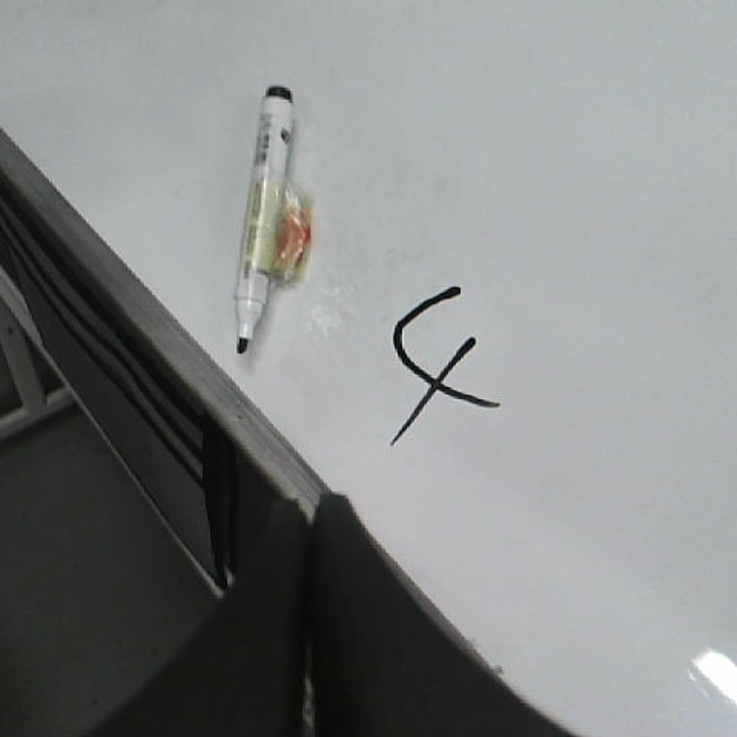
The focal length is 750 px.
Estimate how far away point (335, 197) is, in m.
0.370
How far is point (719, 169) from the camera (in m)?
0.283
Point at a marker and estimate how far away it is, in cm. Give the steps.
Location: (264, 208)
Endpoints: (246, 348), (280, 86)
Apparent size = sqrt((280 - 246)**2 + (348 - 86)**2) = 264 px
True size ~ 13.0 cm
Depth = focal length * true size / apparent size = 750 * 13.0 / 264 = 36.9 cm
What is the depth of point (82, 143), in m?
0.475
